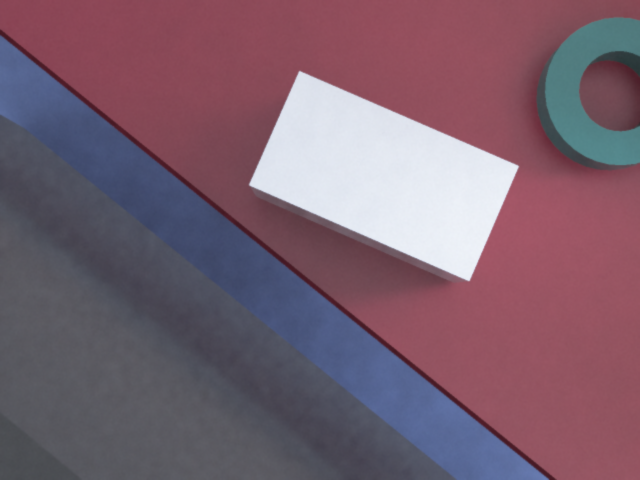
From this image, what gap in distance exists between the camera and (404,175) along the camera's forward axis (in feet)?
1.43

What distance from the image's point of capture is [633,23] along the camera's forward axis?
1.536ft

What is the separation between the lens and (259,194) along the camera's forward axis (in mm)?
462

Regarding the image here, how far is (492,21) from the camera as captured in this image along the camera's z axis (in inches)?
19.20

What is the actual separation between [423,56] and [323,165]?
0.08 m

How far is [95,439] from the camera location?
0.26 meters

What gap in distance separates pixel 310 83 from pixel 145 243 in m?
0.55

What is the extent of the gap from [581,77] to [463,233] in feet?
0.33

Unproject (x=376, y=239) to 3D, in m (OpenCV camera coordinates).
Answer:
(0.021, 0.000, 0.433)

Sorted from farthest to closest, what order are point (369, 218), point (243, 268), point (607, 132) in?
point (243, 268) > point (607, 132) > point (369, 218)

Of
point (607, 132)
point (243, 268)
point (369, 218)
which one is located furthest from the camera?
point (243, 268)

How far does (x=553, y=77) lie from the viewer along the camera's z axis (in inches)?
18.39

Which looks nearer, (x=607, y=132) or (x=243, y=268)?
(x=607, y=132)

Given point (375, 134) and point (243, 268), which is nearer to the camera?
point (375, 134)

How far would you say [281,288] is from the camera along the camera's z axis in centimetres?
118.5

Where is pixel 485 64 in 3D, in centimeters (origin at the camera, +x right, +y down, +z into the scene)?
(6.8, -7.2, 48.7)

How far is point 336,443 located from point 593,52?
0.27m

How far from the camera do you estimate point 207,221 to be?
1.19 m

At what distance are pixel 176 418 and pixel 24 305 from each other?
0.187ft

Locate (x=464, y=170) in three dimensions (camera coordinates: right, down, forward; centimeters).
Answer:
(5.3, -2.6, 43.5)

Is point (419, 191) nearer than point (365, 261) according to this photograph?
Yes

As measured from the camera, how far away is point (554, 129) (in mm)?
469

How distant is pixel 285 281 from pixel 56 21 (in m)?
0.71
